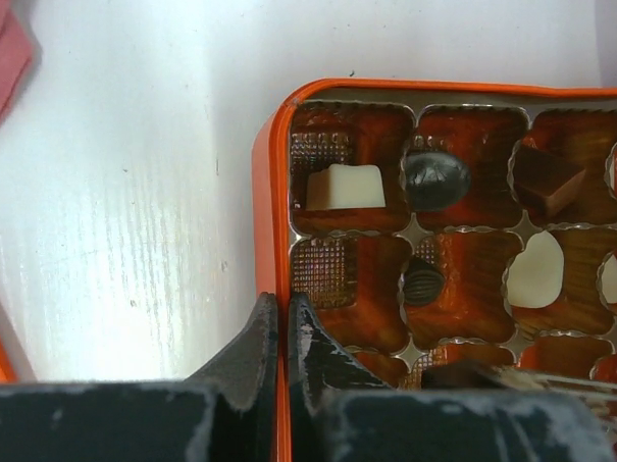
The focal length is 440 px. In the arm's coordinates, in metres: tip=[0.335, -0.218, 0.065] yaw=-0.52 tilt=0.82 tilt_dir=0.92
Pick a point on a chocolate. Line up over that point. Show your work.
Chocolate: pixel (547, 177)
Where the gripper would land: (271, 279)
Error right in the picture ≈ 0.108 m
Error up in the picture ≈ 0.043 m
Picture right, in the arm's axes = (cos(yaw), sin(yaw)) = (cos(-0.52), sin(-0.52)) = (0.868, -0.497)
Picture up, in the arm's axes = (-sin(yaw), cos(yaw)) = (0.497, 0.868)
Move = error right × picture right + error up × picture up = 0.108 × (0.868, -0.497) + 0.043 × (0.497, 0.868) = (0.115, -0.016) m
Target = tip + move = (0.335, -0.218) + (0.115, -0.016) = (0.450, -0.234) m
Distance to move = √(0.115² + (-0.016)²) = 0.116 m
Lined up before the move (within 0.02 m)? 0.116 ≥ 0.02, so no
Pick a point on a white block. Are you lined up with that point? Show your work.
White block: pixel (346, 188)
Where the gripper would land: (271, 279)
Error right in the picture ≈ 0.026 m
Error up in the picture ≈ 0.039 m
Picture right, in the arm's axes = (cos(yaw), sin(yaw)) = (cos(-0.52), sin(-0.52)) = (0.868, -0.497)
Picture up, in the arm's axes = (-sin(yaw), cos(yaw)) = (0.497, 0.868)
Move = error right × picture right + error up × picture up = 0.026 × (0.868, -0.497) + 0.039 × (0.497, 0.868) = (0.042, 0.021) m
Target = tip + move = (0.335, -0.218) + (0.042, 0.021) = (0.377, -0.197) m
Distance to move = √(0.042² + 0.021²) = 0.047 m
Lined up (within 0.02 m)? 0.047 ≥ 0.02, so no
